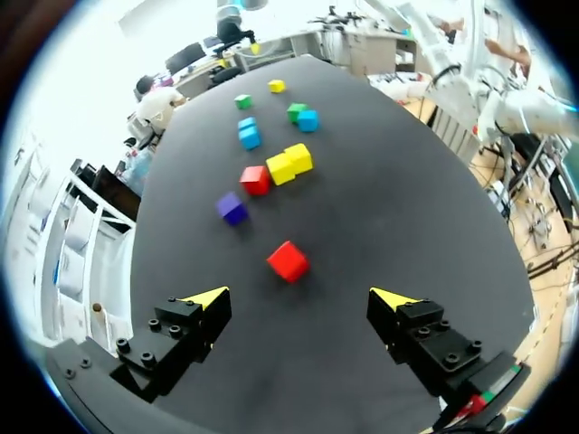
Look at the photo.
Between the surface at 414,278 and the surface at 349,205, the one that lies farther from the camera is the surface at 349,205.
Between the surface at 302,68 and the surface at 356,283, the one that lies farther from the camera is the surface at 302,68.
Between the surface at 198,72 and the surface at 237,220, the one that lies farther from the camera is the surface at 198,72.
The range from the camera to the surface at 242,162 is 33.1 cm.
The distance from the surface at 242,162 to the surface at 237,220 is 13.0 cm.
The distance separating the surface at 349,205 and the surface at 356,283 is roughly 10.1 cm.
